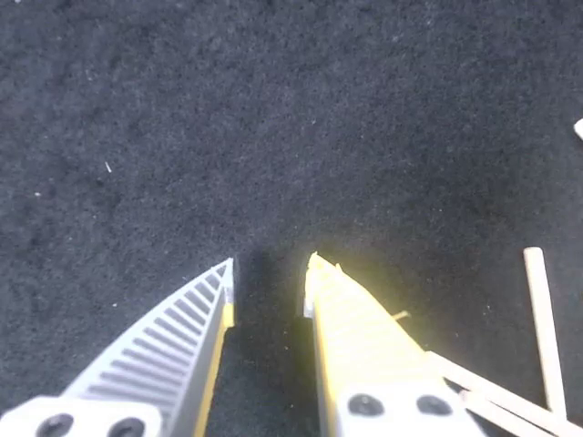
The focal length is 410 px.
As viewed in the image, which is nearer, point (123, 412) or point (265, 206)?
point (123, 412)

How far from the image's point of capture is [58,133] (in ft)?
0.41

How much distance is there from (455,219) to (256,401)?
0.293ft

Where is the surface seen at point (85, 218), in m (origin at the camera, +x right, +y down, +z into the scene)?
(-0.060, 0.002, 0.127)

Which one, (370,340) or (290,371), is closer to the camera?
(370,340)

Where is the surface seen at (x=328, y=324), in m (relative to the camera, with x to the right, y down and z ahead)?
(0.011, 0.026, 0.097)

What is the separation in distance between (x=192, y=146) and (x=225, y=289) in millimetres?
46

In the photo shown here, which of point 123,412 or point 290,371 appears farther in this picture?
point 290,371

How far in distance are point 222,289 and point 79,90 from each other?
74 millimetres

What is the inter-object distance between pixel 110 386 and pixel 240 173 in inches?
2.80

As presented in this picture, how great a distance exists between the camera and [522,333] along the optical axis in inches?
5.64

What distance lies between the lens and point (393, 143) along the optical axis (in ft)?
0.45

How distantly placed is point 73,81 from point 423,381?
12.3 cm

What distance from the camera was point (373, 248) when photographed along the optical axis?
0.451ft

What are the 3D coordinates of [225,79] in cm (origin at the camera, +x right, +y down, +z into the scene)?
(-1.8, -4.2, 13.0)

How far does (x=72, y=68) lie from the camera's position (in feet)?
0.41

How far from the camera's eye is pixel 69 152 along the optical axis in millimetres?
126

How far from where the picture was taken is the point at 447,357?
0.14 m

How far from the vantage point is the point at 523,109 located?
0.462 ft

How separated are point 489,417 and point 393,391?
0.288 feet

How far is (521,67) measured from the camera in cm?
14.0
